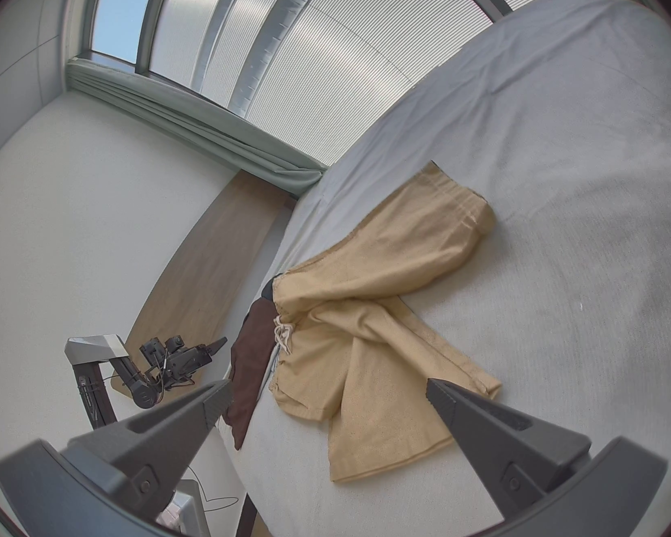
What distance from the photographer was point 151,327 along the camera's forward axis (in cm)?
74.0

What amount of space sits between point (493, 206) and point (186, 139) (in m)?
1.639

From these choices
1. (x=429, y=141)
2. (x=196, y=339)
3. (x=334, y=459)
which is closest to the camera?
(x=334, y=459)

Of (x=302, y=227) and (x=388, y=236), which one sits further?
(x=302, y=227)

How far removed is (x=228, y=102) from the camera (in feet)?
3.371

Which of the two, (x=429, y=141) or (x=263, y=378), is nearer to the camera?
(x=429, y=141)

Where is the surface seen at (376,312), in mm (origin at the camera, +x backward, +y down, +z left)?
(-252, 53, -50)

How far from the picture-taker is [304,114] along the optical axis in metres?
1.049

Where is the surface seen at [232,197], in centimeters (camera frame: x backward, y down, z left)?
(-120.2, -45.1, 64.5)

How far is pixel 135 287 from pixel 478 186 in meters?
1.283

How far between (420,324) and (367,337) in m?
0.066

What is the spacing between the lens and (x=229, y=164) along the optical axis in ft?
4.041

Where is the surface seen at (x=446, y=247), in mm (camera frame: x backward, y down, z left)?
(-206, -22, -117)

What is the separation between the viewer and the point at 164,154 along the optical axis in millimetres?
1029

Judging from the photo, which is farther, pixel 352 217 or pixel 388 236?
pixel 352 217

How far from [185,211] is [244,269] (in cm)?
49.6

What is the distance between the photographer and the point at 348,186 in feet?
2.214

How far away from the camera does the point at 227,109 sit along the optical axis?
3.448ft

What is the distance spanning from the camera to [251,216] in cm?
123.8

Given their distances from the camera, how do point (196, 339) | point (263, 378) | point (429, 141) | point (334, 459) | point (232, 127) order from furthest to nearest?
point (232, 127)
point (196, 339)
point (263, 378)
point (429, 141)
point (334, 459)

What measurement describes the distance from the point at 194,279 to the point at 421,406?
110.1 centimetres

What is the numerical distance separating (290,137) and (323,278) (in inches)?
45.11

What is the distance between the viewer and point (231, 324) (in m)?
0.959
